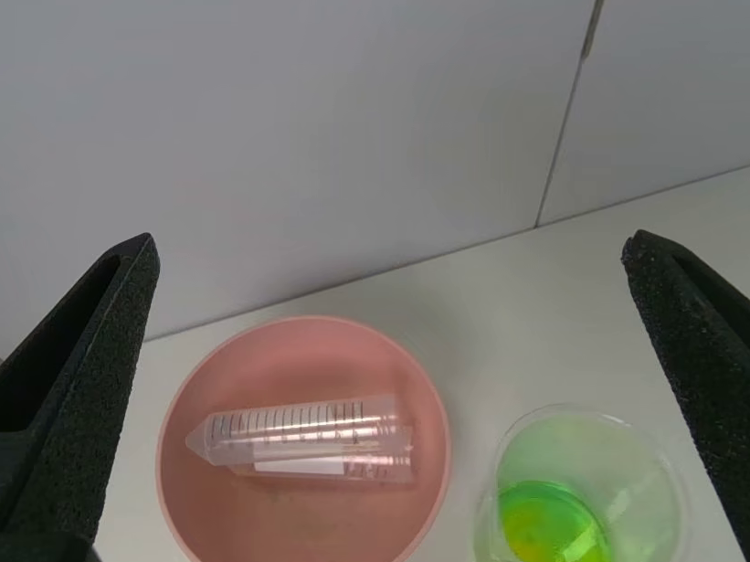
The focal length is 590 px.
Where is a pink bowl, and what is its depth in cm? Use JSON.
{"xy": [303, 541], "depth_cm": 32.9}
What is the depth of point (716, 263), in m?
0.43
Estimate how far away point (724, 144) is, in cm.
45.4
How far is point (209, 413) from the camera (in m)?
0.34
